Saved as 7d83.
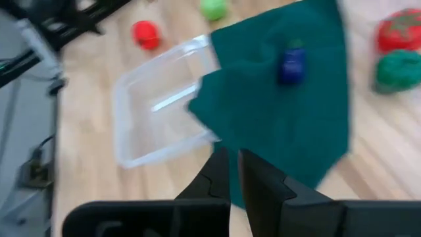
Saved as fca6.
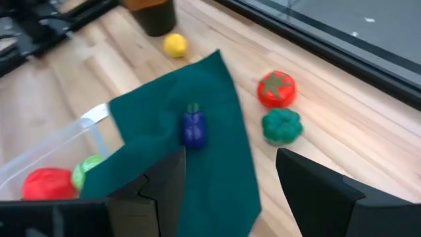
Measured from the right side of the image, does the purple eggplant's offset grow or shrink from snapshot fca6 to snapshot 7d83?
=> Shrink
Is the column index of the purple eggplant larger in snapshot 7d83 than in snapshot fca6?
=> Yes
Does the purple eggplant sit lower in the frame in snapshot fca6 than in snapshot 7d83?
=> Yes
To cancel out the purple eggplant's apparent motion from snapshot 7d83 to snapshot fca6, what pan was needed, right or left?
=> Left
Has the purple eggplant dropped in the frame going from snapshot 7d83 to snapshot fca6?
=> Yes
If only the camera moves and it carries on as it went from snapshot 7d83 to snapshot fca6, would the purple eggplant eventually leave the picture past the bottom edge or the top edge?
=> The bottom edge
